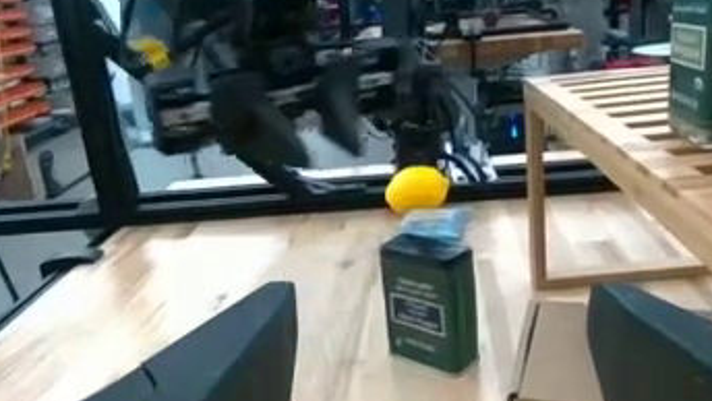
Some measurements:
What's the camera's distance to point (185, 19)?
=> It's roughly 0.462 m from the lens.
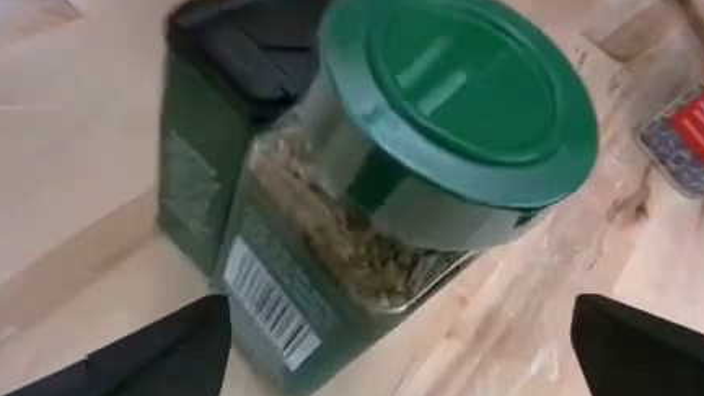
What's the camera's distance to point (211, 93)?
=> It's roughly 0.111 m from the lens.
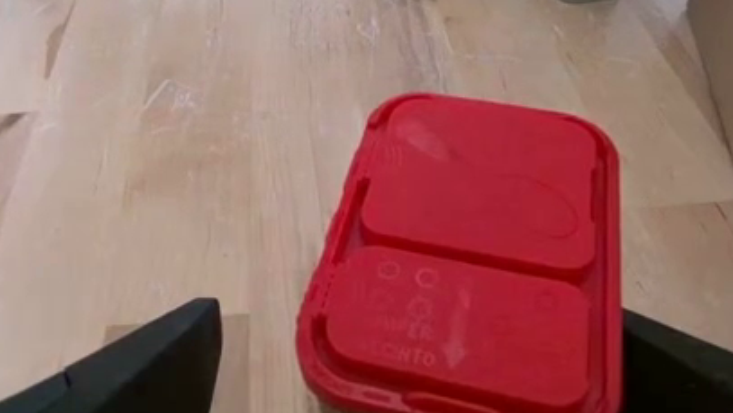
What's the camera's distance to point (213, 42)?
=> It's roughly 0.266 m from the lens.
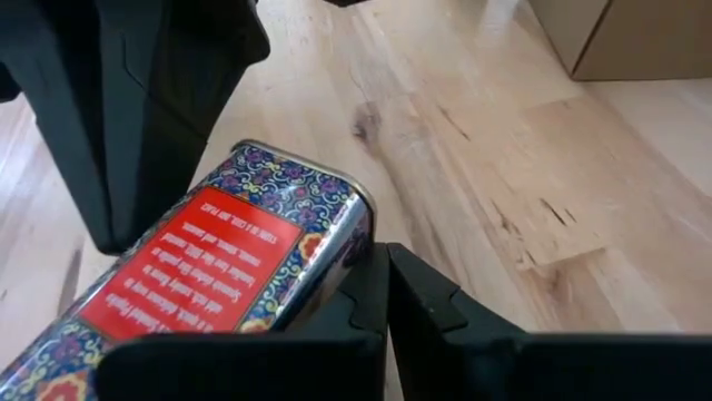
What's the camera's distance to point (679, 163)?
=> It's roughly 0.170 m from the lens.
